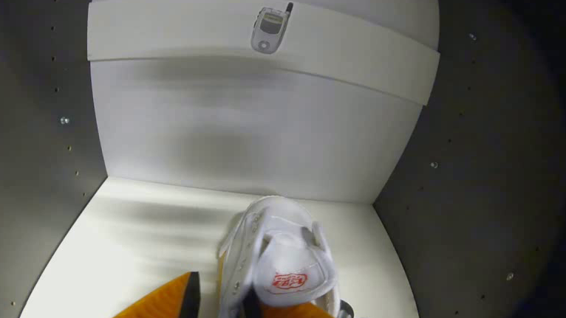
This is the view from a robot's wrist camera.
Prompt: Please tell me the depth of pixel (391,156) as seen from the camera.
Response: 27.8 cm

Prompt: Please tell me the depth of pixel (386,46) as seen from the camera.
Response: 20.4 cm

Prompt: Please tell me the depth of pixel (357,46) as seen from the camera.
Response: 20.3 cm

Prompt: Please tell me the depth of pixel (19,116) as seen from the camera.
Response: 8.8 cm

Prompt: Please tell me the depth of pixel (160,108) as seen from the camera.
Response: 20.9 cm

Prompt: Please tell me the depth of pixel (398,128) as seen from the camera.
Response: 25.8 cm

